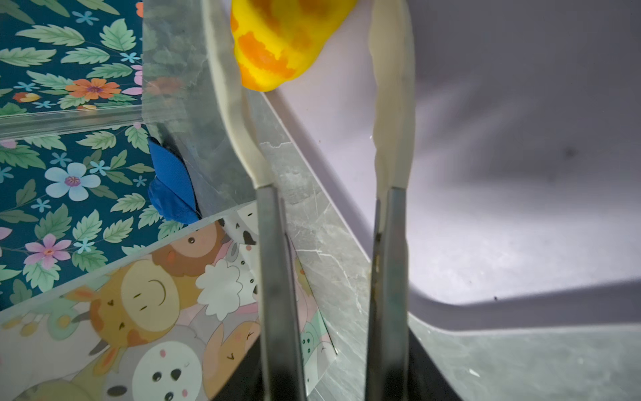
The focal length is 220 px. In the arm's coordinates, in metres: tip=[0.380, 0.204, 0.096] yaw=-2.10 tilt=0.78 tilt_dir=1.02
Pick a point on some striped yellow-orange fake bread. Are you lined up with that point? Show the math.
Striped yellow-orange fake bread: at (281, 31)
Where the gripper would land, going straight down: (416, 238)
Offset right in the image ≈ -0.075 m
Offset up in the image ≈ 0.107 m
Image right, in the arm's axes = (cos(yaw), sin(yaw)) = (cos(-2.10), sin(-2.10)) = (-0.505, -0.863)
Image up, in the arm's axes = (-sin(yaw), cos(yaw)) = (0.863, -0.505)
Move = offset right × image right + offset up × image up = -0.075 × (-0.505, -0.863) + 0.107 × (0.863, -0.505) = (0.130, 0.011) m
Goal = tip + move = (0.380, 0.204) + (0.130, 0.011) = (0.510, 0.215) m
Length of the move = √(0.130² + 0.011²) = 0.130 m
Lined up (within 0.02 m)? 0.130 ≥ 0.02, so no
